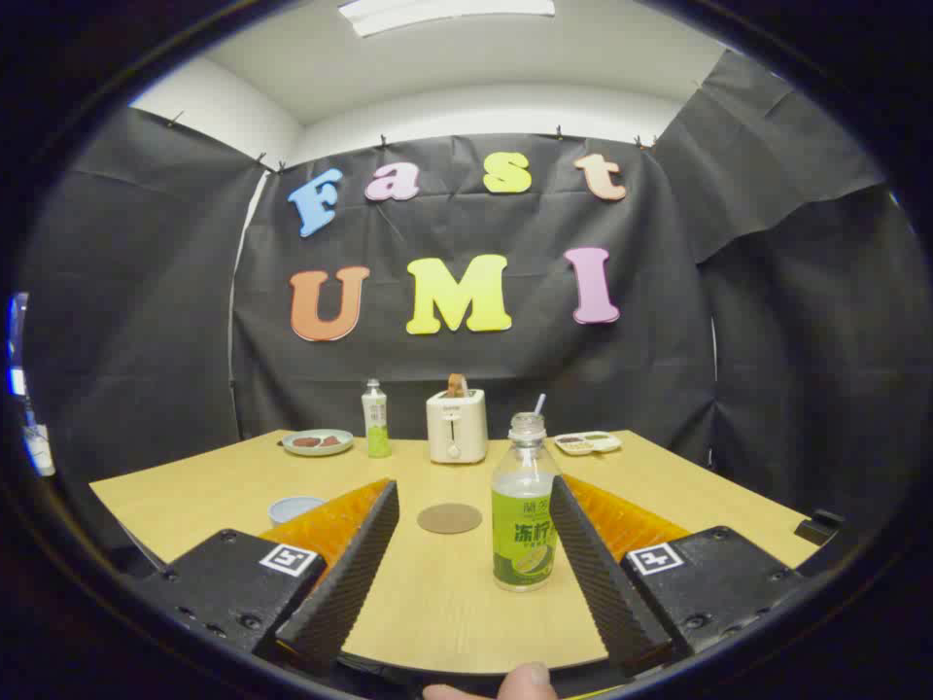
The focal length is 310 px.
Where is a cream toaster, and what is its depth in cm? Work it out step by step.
Location: (457, 425)
Edges: (428, 428), (486, 425)
Apparent size = √((486 - 428)² + (428 - 425)²) = 58 px
Actual size ≈ 13.0 cm
Distance from the camera = focal length · actual size / apparent size = 310 · 13.0 / 58 = 69.5 cm
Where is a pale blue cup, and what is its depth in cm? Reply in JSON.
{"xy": [293, 508], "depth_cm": 25.4}
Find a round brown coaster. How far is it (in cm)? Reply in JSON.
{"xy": [448, 519], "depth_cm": 40.2}
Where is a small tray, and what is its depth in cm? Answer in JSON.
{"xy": [587, 443], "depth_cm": 72.8}
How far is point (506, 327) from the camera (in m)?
0.975
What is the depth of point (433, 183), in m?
1.022
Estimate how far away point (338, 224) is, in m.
1.023
